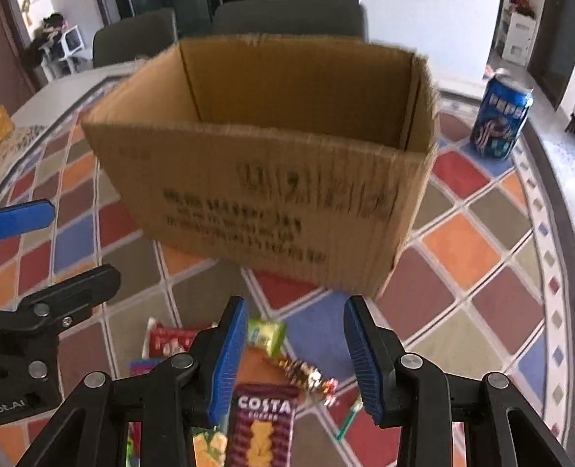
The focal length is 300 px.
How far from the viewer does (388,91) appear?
8.79 inches

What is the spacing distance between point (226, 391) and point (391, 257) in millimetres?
127

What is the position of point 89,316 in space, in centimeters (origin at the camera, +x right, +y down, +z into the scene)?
(-8.7, 3.7, 10.9)

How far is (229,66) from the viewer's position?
251mm

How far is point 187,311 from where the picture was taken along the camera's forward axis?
9.54 inches

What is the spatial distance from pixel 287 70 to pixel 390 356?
0.241m

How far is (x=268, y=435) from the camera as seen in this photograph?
17.3cm

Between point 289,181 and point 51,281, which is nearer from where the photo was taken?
point 289,181

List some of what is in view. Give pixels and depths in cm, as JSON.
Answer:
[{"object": "maroon Costa packet", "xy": [260, 444], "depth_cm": 16.9}, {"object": "blue Pepsi can", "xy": [500, 118], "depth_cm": 26.4}]

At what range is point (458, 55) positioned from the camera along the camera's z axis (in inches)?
38.41

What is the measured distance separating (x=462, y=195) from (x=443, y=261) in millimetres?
92

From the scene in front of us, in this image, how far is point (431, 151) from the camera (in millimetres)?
116

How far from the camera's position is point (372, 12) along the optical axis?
961 millimetres

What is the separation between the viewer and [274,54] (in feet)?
0.749

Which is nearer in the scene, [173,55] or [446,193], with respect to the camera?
[173,55]

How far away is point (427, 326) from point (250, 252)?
15.2 cm

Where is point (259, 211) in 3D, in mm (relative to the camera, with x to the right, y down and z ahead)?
(-17, -13, 177)

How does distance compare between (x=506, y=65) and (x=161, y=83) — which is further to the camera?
(x=506, y=65)
